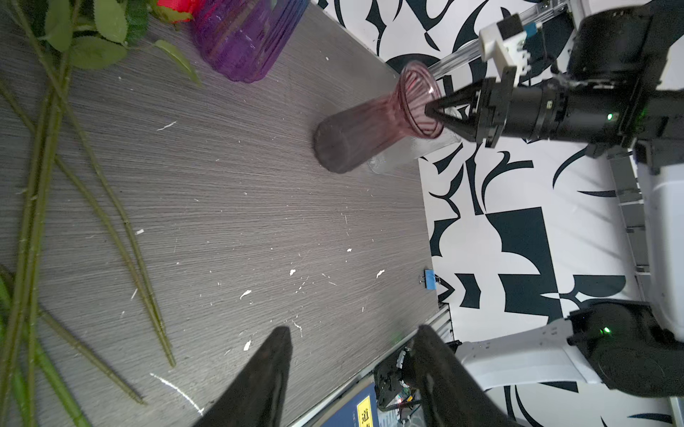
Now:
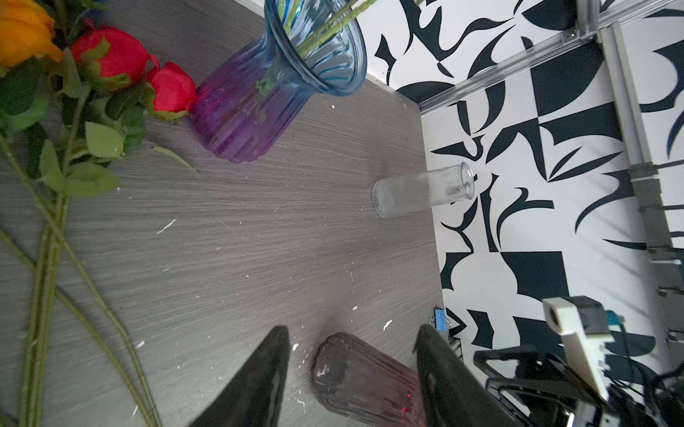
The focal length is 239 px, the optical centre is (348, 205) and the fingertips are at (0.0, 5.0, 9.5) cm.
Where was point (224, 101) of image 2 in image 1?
[227, 4]
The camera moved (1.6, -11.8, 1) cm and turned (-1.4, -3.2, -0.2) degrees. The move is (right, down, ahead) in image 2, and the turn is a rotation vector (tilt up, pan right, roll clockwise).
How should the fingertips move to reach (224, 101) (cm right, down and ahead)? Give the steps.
Match in image 1: (227, 4)
Lens distortion: small
With the camera's turn undone = (227, 4) rotated by (1.4, 3.2, 0.2) degrees = (242, -1)
Shift in y = -1 - 101 = -102 px
Pixels from centre = -1 - 205 = -206 px
Depth = (focal length · move down - pixels from centre · move ahead) / shift = (239 · (-11.8) - (-206) · 1) / (-102) = (-2820.2 - (-206)) / (-102) = -2614.2 / (-102) = 25.6 cm
Right of the camera ≈ -13.4 cm
Down from the camera ≈ -10.5 cm
From the fingertips = (right, down, depth) - fingertips = (-13.4, -10.5, 25.6) - (0.0, 5.0, 9.5) = (-13.4, -15.5, 16.1) cm
Between the fingers? no
